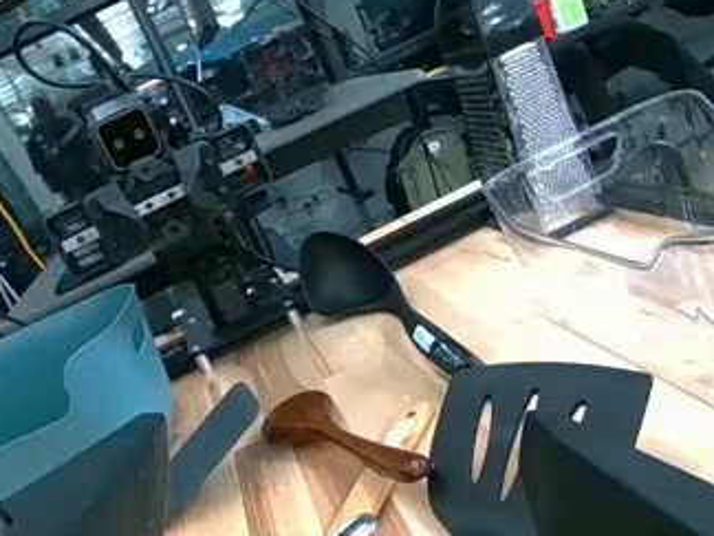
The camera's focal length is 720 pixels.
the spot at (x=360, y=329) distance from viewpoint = 67.1 cm
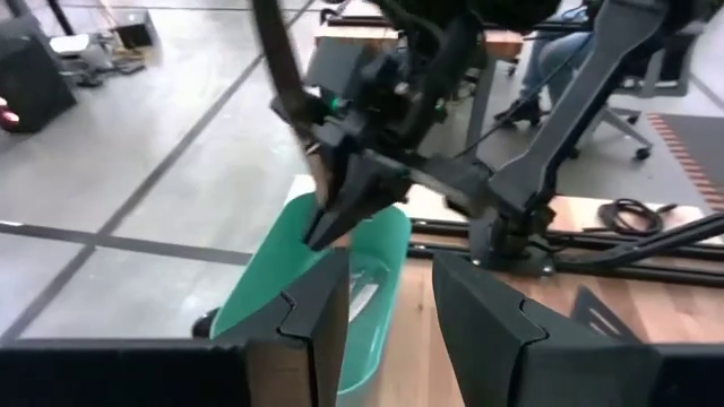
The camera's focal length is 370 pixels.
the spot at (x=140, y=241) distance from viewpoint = 183.7 cm
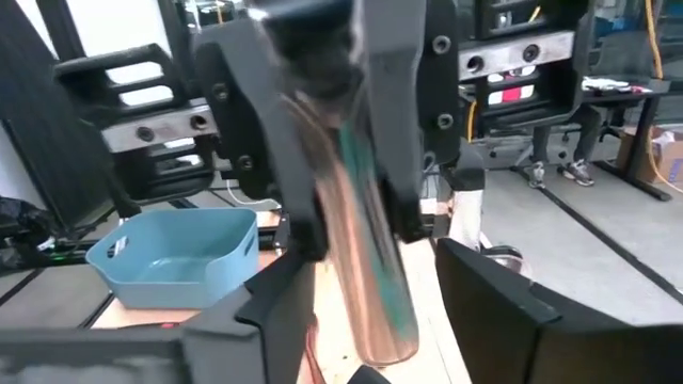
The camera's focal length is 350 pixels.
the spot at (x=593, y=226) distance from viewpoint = 241.5 cm
